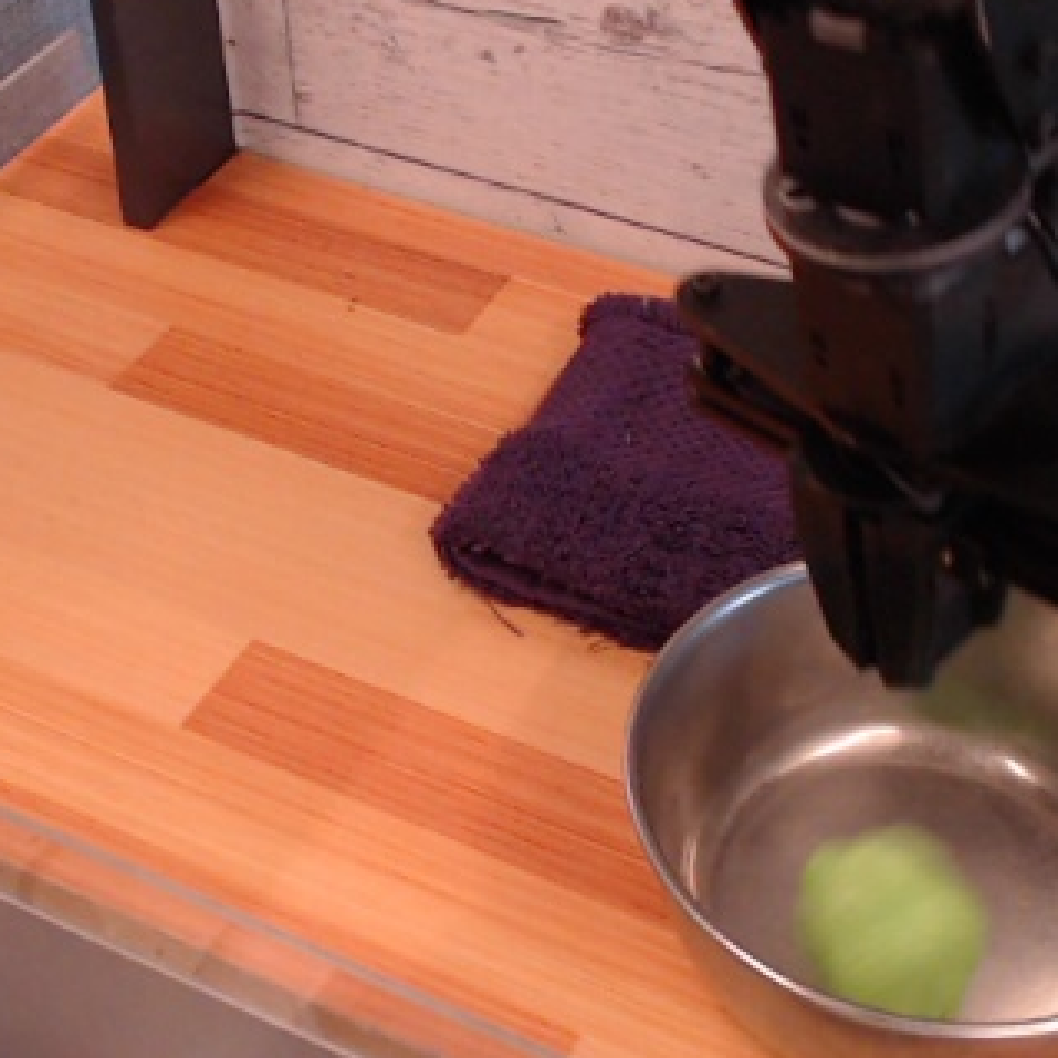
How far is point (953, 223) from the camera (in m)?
0.293
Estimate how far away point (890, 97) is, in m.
0.279
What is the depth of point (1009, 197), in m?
0.295
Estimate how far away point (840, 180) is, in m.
0.296
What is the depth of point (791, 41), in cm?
28.3
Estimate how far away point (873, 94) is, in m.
0.281
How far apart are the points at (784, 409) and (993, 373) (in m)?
0.049
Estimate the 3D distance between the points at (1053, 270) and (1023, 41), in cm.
5.9
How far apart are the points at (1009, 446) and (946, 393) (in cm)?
1.5
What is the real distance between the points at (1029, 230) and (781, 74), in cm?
5.1
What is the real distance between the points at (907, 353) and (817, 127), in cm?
4.0
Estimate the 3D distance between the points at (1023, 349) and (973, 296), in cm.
2.3
